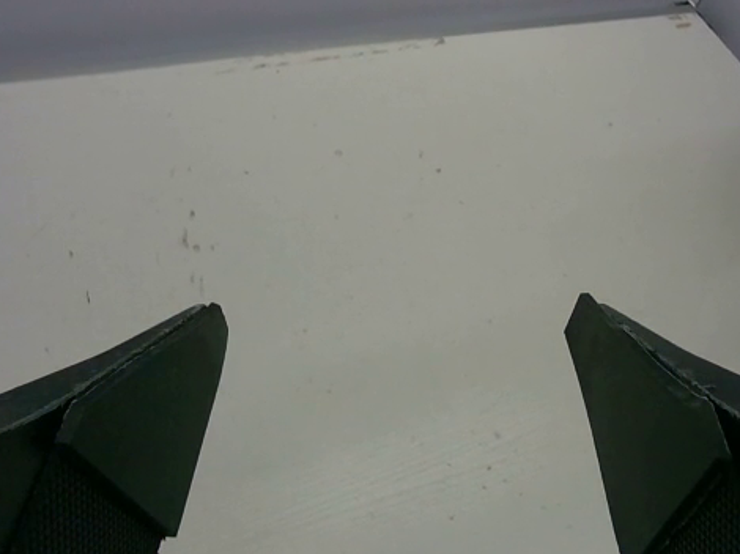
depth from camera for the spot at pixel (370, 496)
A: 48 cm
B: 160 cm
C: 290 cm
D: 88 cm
A
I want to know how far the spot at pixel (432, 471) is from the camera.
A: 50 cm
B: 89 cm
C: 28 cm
A
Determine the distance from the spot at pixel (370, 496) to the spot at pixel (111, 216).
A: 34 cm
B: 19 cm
A
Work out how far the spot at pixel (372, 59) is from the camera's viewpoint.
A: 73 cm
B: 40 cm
A
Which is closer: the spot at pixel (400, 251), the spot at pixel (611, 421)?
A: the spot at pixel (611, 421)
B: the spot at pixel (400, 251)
A
